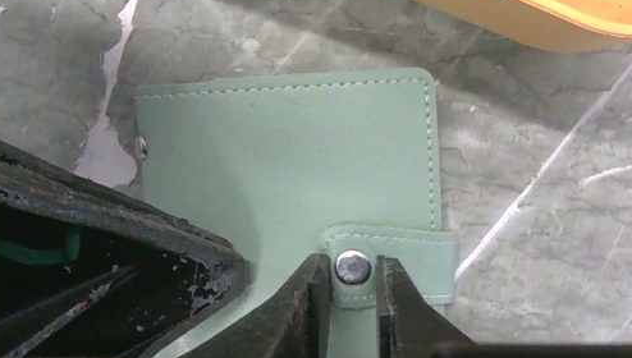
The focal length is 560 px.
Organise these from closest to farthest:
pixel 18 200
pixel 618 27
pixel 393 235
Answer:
pixel 18 200 < pixel 618 27 < pixel 393 235

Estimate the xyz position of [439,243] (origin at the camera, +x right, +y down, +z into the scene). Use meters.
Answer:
(0.035, 0.018, 0.155)

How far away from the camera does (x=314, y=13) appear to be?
15.7 cm

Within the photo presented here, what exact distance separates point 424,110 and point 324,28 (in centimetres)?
3.6

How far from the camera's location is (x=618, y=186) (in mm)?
161

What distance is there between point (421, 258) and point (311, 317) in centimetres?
5.3

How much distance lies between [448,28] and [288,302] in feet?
0.30

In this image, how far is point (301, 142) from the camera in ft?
0.52

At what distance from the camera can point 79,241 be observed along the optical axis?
0.11 metres

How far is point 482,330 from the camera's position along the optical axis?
166mm

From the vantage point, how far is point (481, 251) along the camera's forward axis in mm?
163

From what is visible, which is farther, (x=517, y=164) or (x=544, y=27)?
(x=517, y=164)

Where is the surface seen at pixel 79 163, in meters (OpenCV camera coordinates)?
(-0.065, -0.004, 0.162)

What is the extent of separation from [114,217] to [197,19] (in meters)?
0.07

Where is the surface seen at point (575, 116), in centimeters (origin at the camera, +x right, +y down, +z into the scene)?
(7.7, -1.9, 15.9)

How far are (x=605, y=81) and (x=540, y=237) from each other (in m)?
0.05

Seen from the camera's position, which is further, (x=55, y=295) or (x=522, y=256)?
(x=522, y=256)

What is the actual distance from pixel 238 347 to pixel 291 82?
0.09 meters

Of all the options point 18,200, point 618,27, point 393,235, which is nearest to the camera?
point 18,200

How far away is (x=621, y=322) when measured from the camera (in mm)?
165

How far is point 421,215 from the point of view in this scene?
0.16 metres

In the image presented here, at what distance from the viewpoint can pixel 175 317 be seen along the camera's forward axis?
13.3cm
